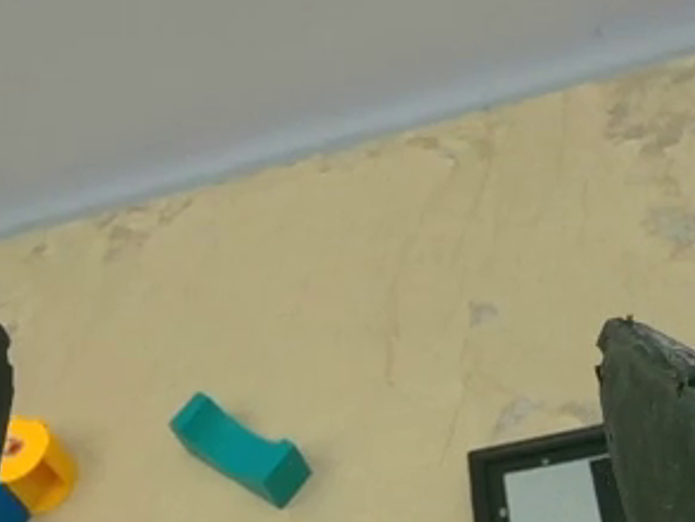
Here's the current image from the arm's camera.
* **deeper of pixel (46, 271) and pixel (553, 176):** pixel (46, 271)
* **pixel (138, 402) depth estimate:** 0.59 m
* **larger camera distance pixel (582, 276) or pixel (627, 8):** pixel (627, 8)
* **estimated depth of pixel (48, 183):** 0.78 m
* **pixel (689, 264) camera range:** 0.53 m
